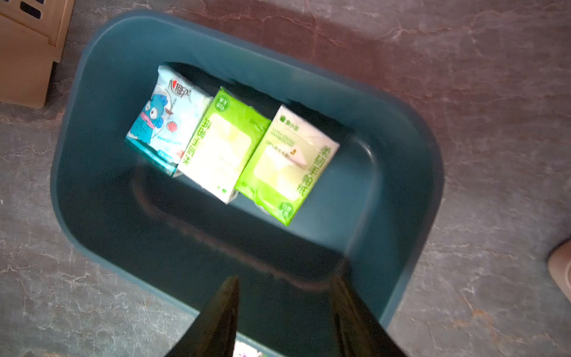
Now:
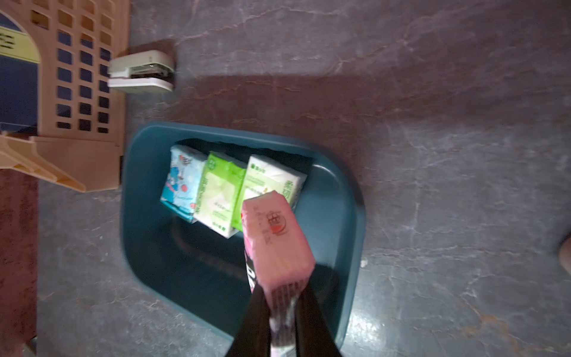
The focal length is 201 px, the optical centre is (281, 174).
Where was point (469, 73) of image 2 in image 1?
[518, 82]
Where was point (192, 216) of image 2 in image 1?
[175, 167]
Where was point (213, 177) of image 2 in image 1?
[221, 121]
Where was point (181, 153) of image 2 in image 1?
[174, 79]
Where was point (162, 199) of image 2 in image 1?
[131, 136]
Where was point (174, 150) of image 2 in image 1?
[163, 71]
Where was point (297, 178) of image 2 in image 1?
[336, 146]
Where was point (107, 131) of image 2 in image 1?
[38, 15]
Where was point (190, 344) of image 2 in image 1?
[131, 331]
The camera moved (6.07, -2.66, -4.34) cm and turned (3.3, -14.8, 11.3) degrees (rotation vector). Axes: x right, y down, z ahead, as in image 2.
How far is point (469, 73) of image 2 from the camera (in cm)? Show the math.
Same point in image 1: (518, 82)
Lens distortion: small, but non-square pixels can throw off triangulation
Depth ≈ 15.5 cm
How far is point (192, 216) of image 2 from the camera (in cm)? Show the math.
Same point in image 1: (175, 167)
Lens distortion: small
Without the rotation = (175, 167) rotated by (-3.3, 14.8, -11.3) degrees = (236, 193)
Disparity in x = 236 - 192 = 44 px
Pixels from centre = 236 - 281 = -45 px
Depth = (focal length × move right - pixels from centre × move ahead) / disparity = (201 × 6.07 - (-45) × (-4.34)) / 44 = (1220.07 - 195.3) / 44 = 1024.77 / 44 = 23.3 cm
